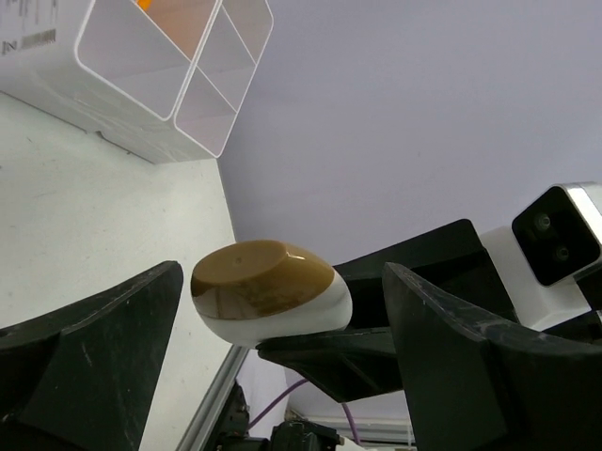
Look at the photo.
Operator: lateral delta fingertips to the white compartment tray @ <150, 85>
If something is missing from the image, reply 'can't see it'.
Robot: left 11.0 cm
